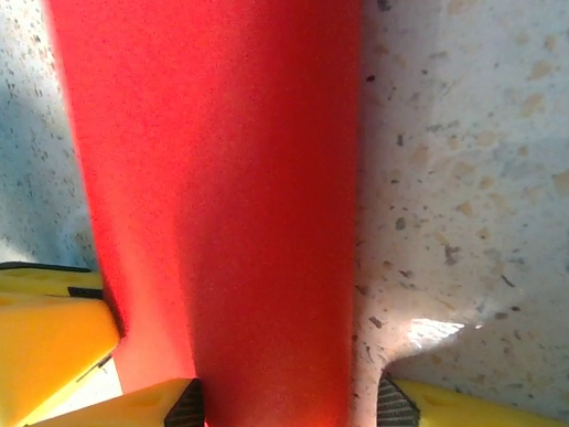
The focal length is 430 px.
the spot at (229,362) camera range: 3 inches
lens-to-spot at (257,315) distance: 3 inches
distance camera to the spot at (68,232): 7 inches
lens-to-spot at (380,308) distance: 3 inches
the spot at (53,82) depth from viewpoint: 5 inches
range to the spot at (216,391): 4 inches
